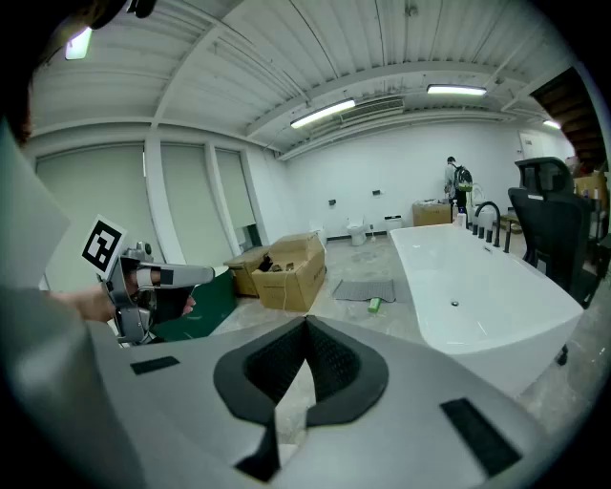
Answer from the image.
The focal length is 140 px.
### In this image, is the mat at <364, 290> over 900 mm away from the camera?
yes

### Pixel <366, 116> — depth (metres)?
2.250 m

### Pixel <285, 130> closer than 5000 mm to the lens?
yes

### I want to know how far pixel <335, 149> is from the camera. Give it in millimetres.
3247 mm

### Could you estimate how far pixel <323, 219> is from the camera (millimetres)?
3954 mm

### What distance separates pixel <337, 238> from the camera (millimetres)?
3966 mm

